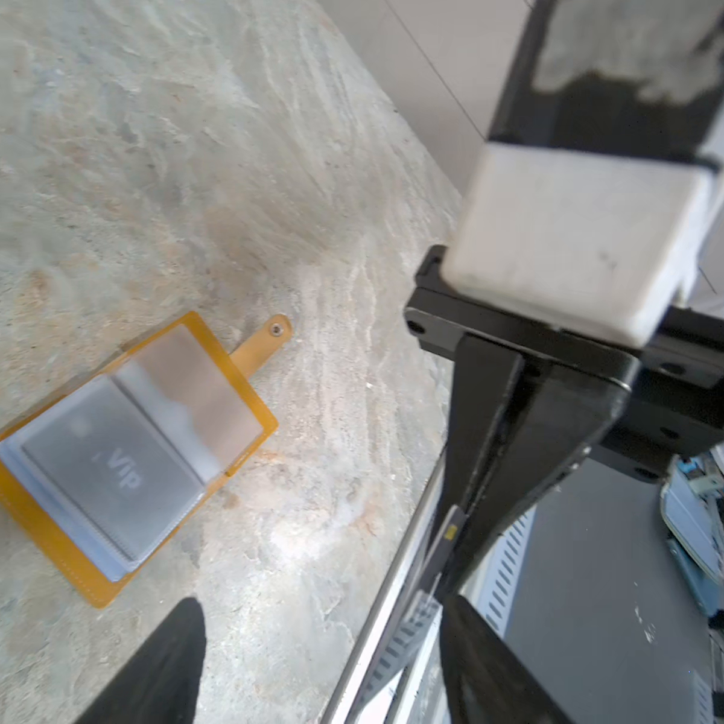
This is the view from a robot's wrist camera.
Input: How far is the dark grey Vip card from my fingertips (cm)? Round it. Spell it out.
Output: twenty centimetres
